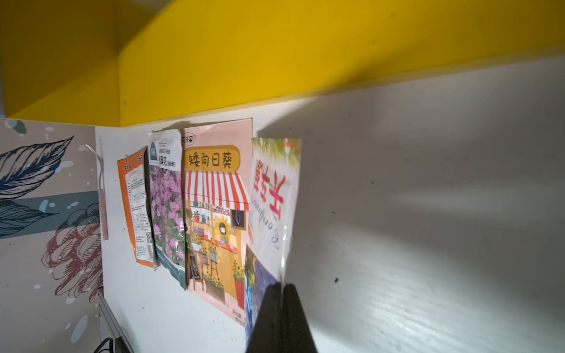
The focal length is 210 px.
**How far apart, point to point, are the point at (254, 61) and the point at (298, 338), in inches?**
around 6.0 inches

**Estimate depth: the point at (342, 40). Report lengths in inches.**
around 4.4 inches

**Give me the depth of the point at (92, 74). Report lengths in inches.**
around 12.5 inches

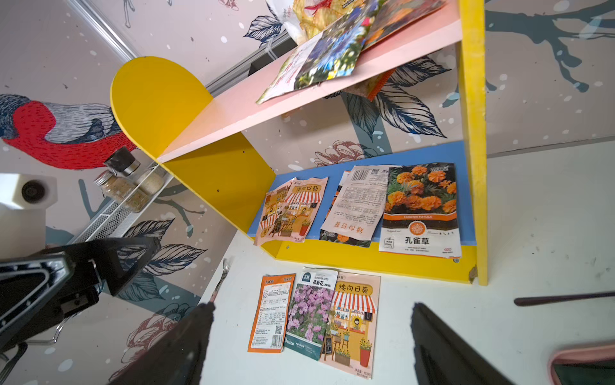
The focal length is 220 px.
**How far apart, point to point, are the point at (216, 320) and the point at (93, 33), in inches?**
around 33.2 inches

**Estimate depth: the point at (382, 110). Report lengths in inches.**
around 23.1 inches

**Give me the depth of the point at (93, 33). Report lengths in inches.**
around 24.0 inches

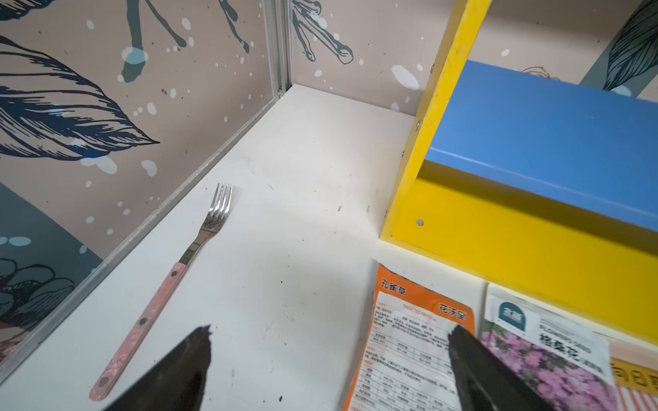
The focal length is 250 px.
**How far apart, point to point, are the point at (179, 236) and the point at (141, 37), in inches?**
around 8.8 inches

**Estimate depth: the point at (156, 398). Report lengths in inches.**
around 2.7 inches

**Give me the depth of the point at (179, 236). Report lengths in inches.**
around 11.9 inches

